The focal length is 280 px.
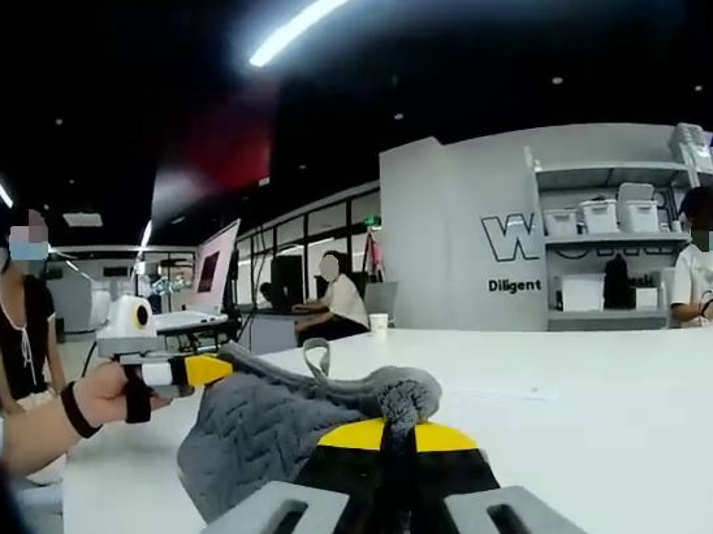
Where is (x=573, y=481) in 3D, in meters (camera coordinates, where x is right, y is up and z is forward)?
(0.180, -0.180, 0.122)

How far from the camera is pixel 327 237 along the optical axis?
436.9 centimetres

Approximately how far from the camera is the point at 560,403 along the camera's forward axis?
27.2 cm

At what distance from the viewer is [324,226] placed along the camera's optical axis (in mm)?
4416

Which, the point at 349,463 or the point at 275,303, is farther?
the point at 275,303

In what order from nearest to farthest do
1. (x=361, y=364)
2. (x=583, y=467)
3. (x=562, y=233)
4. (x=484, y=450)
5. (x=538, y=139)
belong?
(x=583, y=467)
(x=484, y=450)
(x=361, y=364)
(x=562, y=233)
(x=538, y=139)

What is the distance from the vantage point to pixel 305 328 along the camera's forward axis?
2.131m

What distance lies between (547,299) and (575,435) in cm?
179.6

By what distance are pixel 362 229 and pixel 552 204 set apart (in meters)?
2.560

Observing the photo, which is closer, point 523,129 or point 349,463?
point 349,463

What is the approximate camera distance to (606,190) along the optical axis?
158.3 cm

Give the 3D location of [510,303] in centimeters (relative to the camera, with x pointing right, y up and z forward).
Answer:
(143.9, -32.2, 227.4)

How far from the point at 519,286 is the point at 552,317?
0.630 meters

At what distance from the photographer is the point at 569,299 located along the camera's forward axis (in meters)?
1.599

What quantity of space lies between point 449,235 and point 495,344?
80.99 inches

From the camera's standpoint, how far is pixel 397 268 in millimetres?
2879

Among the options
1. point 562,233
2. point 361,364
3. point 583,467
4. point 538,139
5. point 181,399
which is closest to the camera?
point 583,467

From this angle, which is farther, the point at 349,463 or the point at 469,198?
the point at 469,198

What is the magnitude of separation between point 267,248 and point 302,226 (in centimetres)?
98.2

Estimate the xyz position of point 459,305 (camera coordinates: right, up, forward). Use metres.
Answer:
(1.017, -0.378, 2.559)

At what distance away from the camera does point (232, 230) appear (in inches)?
25.73

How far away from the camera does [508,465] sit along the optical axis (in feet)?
0.586

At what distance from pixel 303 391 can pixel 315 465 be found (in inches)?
4.78
